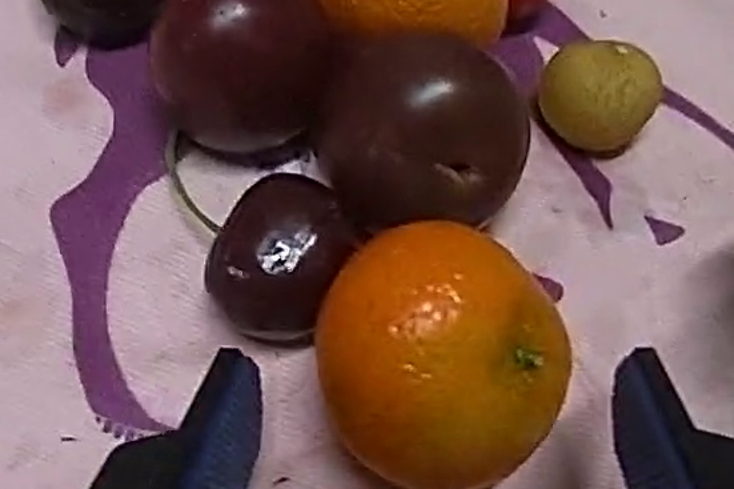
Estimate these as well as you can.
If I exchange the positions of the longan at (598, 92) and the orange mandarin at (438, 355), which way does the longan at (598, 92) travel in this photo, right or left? left
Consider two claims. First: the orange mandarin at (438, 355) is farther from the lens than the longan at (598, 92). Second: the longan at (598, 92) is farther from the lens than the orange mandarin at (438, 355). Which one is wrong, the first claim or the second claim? the first claim
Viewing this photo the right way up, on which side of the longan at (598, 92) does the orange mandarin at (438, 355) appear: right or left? left
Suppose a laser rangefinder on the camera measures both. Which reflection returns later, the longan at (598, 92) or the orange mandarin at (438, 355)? the longan
